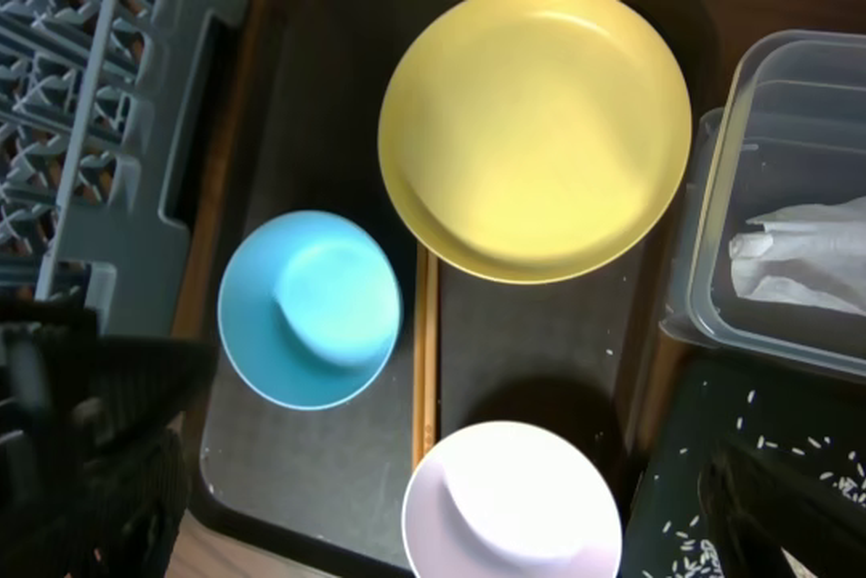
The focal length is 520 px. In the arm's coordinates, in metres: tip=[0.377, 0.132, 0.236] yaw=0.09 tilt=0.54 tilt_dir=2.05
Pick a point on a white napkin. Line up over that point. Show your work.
White napkin: at (853, 257)
Going straight down, the gripper lands at: (523, 366)
Offset right in the image ≈ 0.175 m
Offset up in the image ≈ 0.063 m
Image right, in the arm's axes = (cos(yaw), sin(yaw)) = (cos(0.09), sin(0.09)) = (0.996, 0.090)
Image up, in the arm's axes = (-sin(yaw), cos(yaw)) = (-0.090, 0.996)
Move = offset right · image right + offset up · image up = 0.175 · (0.996, 0.090) + 0.063 · (-0.090, 0.996) = (0.169, 0.078) m
New position = tip + move = (0.377, 0.132) + (0.169, 0.078) = (0.546, 0.210) m
Distance to move = √(0.169² + 0.078²) = 0.186 m
Lined up before moving (within 0.02 m)? 0.186 ≥ 0.02, so no
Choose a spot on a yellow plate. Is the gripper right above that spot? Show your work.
Yellow plate: at (536, 121)
Going straight down, the gripper lands at: (523, 366)
Offset right in the image ≈ 0.009 m
Offset up in the image ≈ 0.156 m
Image right, in the arm's axes = (cos(yaw), sin(yaw)) = (cos(0.09), sin(0.09)) = (0.996, 0.090)
Image up, in the arm's axes = (-sin(yaw), cos(yaw)) = (-0.090, 0.996)
Move = offset right · image right + offset up · image up = 0.009 · (0.996, 0.090) + 0.156 · (-0.090, 0.996) = (-0.005, 0.156) m
New position = tip + move = (0.377, 0.132) + (-0.005, 0.156) = (0.372, 0.288) m
Distance to move = √((-0.005)² + 0.156²) = 0.156 m
Lined up (within 0.02 m)? 0.156 ≥ 0.02, so no
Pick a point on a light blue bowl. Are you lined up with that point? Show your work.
Light blue bowl: at (308, 294)
Going straight down, the gripper lands at: (523, 366)
Offset right in the image ≈ -0.145 m
Offset up in the image ≈ 0.046 m
Image right, in the arm's axes = (cos(yaw), sin(yaw)) = (cos(0.09), sin(0.09)) = (0.996, 0.090)
Image up, in the arm's axes = (-sin(yaw), cos(yaw)) = (-0.090, 0.996)
Move = offset right · image right + offset up · image up = -0.145 · (0.996, 0.090) + 0.046 · (-0.090, 0.996) = (-0.149, 0.033) m
New position = tip + move = (0.377, 0.132) + (-0.149, 0.033) = (0.228, 0.165) m
Distance to move = √((-0.149)² + 0.033²) = 0.153 m
Lined up (within 0.02 m)? 0.153 ≥ 0.02, so no
